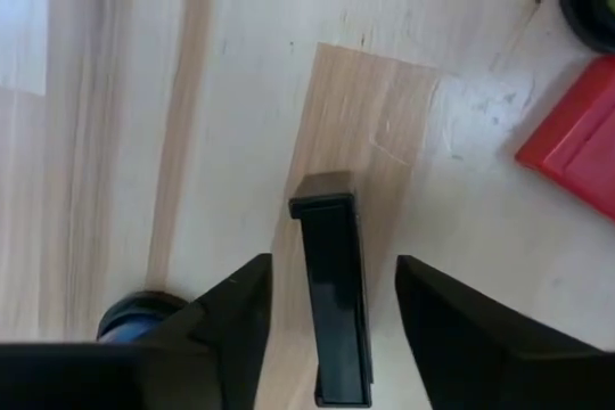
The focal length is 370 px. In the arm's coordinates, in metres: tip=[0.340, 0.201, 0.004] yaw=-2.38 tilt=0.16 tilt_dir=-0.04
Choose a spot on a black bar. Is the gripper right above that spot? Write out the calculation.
Black bar: at (331, 298)
Where the gripper would land: (335, 269)
Offset right in the image ≈ 0.000 m
Offset up in the image ≈ 0.001 m
Image right, in the arm's axes = (cos(yaw), sin(yaw)) = (cos(-2.38), sin(-2.38)) = (-0.724, -0.690)
Image up, in the arm's axes = (-sin(yaw), cos(yaw)) = (0.690, -0.724)
Move = offset right * image right + offset up * image up = 0.000 * (-0.724, -0.690) + 0.001 * (0.690, -0.724) = (0.001, -0.001) m
Goal = tip + move = (0.340, 0.201) + (0.001, -0.001) = (0.341, 0.200) m
Distance to move = sqrt(0.001^2 + (-0.001)^2) = 0.001 m
Lined up (within 0.02 m)? 0.001 < 0.02, so yes
